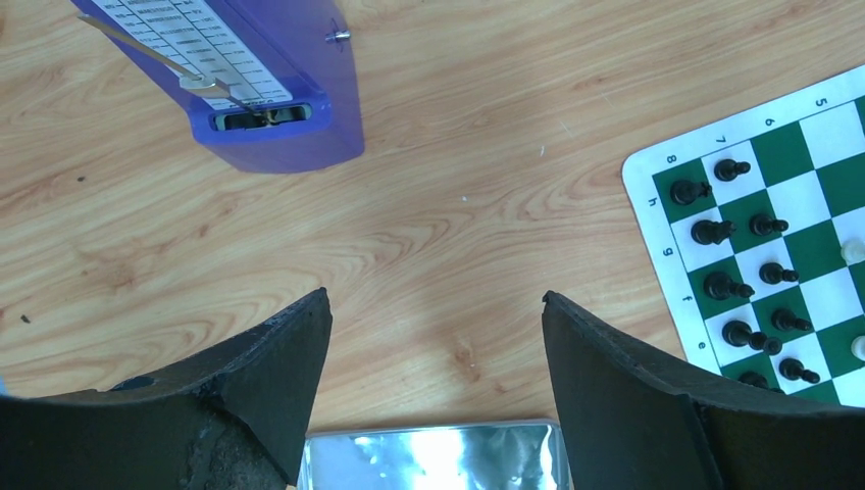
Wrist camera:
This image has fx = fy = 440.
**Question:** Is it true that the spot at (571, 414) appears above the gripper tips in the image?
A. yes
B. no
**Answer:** B

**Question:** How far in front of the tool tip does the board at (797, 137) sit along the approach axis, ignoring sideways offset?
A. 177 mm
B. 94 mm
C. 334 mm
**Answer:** A

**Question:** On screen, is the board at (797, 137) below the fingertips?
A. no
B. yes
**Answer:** A

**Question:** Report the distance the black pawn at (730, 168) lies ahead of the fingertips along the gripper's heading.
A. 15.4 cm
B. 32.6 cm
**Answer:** A

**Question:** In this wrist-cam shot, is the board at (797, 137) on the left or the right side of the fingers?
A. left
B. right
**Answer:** B

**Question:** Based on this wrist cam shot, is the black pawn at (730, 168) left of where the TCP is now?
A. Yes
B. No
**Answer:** B

